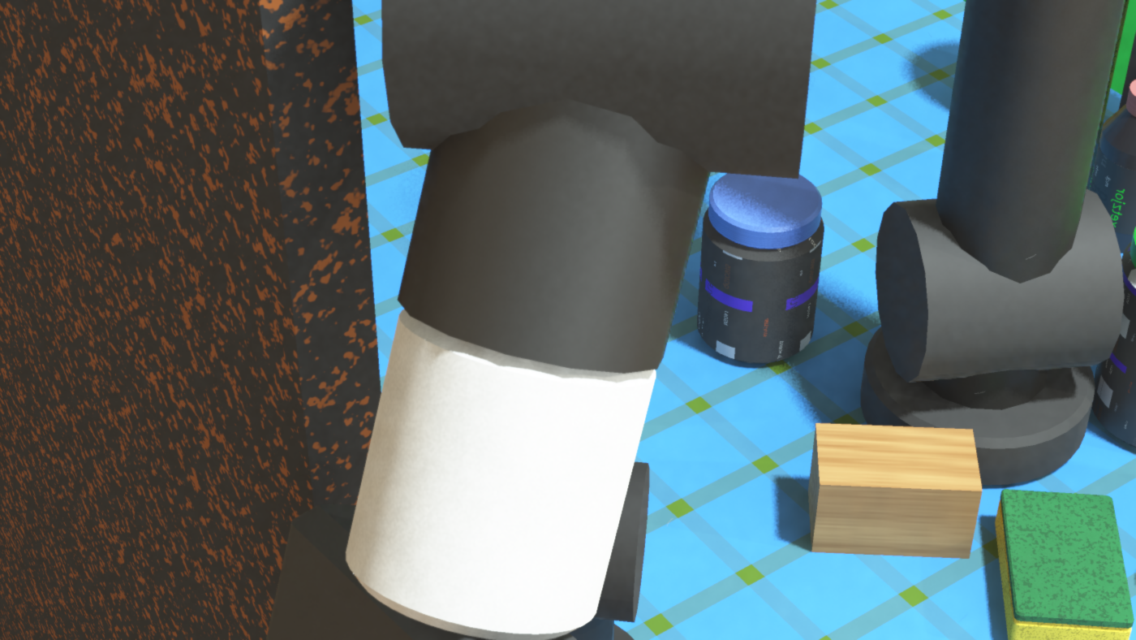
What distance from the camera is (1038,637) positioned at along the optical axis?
3.205ft

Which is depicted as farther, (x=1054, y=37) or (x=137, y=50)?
(x=1054, y=37)

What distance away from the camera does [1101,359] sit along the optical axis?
104.9 centimetres

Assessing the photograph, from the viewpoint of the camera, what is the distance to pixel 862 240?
4.086ft

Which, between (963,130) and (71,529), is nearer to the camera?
(71,529)

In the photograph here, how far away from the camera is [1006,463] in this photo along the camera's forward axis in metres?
1.06

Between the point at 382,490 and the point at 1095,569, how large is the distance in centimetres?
68.9

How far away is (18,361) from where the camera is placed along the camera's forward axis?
2.201 ft

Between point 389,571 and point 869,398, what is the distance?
74.7cm

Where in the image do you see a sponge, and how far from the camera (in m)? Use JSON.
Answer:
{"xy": [1062, 567], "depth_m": 0.992}

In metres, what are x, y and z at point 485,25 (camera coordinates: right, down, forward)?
(-0.014, -0.052, 0.344)

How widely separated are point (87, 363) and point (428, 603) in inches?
9.89

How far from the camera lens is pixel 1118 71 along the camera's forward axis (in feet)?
6.08

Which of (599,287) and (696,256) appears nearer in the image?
(599,287)

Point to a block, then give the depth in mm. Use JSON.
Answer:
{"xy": [893, 490], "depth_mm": 1003}

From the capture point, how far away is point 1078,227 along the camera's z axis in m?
1.02

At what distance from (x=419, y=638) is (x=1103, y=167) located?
92.1cm

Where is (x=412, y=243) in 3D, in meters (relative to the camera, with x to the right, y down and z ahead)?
(-0.030, -0.015, 0.380)

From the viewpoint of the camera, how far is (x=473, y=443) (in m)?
0.37
